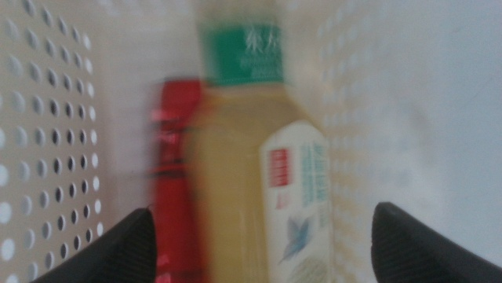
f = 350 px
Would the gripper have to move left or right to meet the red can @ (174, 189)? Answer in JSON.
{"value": "left"}
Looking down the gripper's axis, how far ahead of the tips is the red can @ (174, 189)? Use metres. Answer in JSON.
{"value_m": 0.098}
